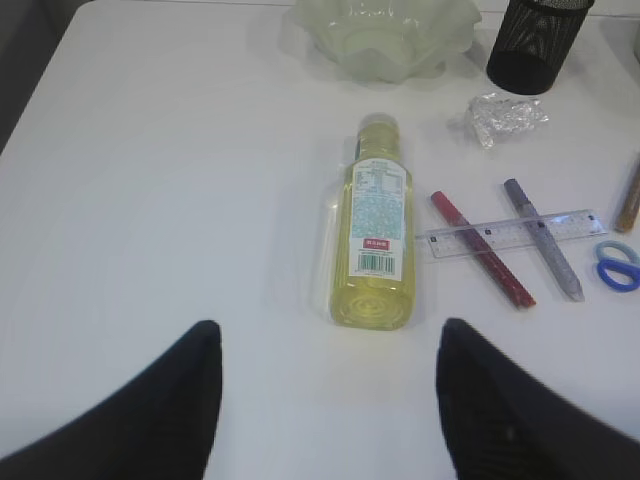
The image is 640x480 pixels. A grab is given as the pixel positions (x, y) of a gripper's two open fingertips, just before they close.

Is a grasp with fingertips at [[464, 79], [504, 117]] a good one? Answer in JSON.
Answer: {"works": false, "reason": "finger_hits_object"}

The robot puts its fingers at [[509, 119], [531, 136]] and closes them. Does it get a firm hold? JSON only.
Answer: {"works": false, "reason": "too_narrow"}

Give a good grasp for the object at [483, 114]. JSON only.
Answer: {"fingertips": [[463, 108], [505, 154]]}

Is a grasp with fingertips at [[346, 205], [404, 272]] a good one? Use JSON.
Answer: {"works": false, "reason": "too_narrow"}

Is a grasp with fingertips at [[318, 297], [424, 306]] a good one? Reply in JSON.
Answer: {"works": false, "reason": "off_balance"}

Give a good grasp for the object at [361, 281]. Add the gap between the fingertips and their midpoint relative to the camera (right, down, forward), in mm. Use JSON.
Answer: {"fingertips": [[325, 231], [422, 243]], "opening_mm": 79, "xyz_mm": [43, 12, 400]}

